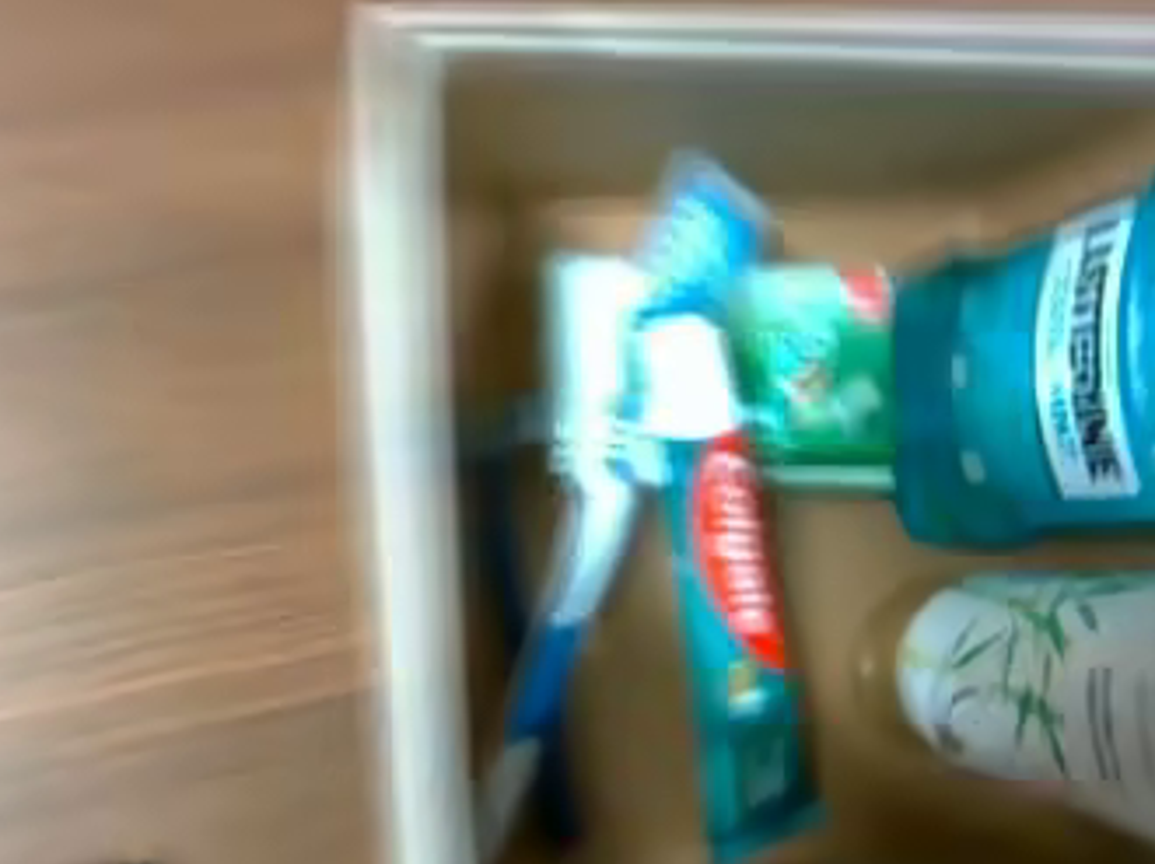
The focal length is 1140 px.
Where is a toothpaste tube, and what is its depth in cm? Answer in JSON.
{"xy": [733, 641], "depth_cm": 27.9}
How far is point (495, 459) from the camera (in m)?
0.301
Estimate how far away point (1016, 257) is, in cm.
26.3
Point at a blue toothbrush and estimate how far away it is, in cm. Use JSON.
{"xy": [558, 641], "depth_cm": 29.2}
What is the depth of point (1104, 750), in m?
0.225
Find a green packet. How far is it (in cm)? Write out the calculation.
Location: (817, 358)
Endpoints: (810, 264), (810, 466)
Apparent size = 466 - 264 = 202 px
Real size ≈ 5.3 cm
Depth = focal length × real size / apparent size = 1140 × 5.3 / 202 = 29.9 cm
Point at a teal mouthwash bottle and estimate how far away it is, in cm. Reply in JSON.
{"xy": [1135, 358], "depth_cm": 21.8}
